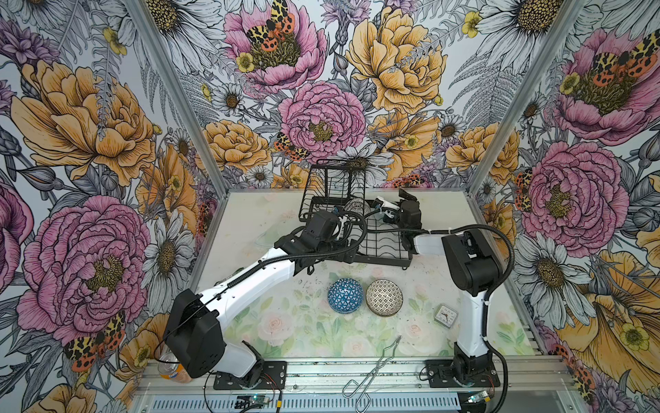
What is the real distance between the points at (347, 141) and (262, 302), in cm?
69.7
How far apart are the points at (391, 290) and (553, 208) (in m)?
0.567
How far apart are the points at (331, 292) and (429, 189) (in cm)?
72.9
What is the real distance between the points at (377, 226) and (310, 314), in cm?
43.7
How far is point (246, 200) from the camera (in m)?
1.211
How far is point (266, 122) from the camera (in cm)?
101.0
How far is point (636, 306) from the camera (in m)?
0.592
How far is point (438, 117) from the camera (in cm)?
100.2
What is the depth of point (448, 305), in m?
0.867
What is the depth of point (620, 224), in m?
0.625
